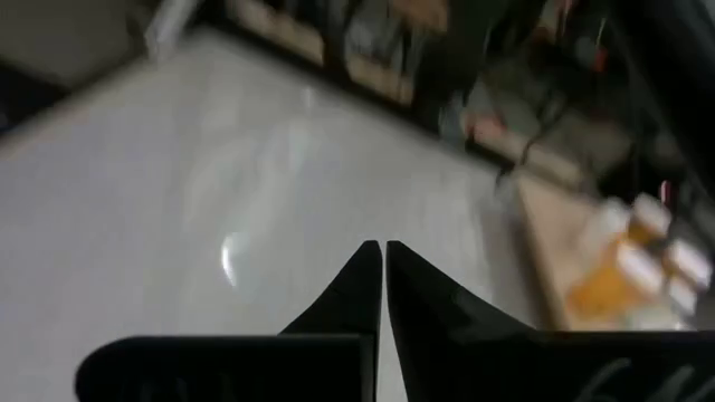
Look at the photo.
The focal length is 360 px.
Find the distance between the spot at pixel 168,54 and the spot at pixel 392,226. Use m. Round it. 0.32 metres.
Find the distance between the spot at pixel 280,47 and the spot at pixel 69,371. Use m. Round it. 0.45 metres.
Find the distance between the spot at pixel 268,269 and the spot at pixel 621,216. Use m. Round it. 0.39 metres.
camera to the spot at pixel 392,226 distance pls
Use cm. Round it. 38 centimetres.
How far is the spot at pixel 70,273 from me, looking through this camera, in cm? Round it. 22 centimetres.
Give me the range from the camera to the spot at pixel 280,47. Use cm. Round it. 52 centimetres.
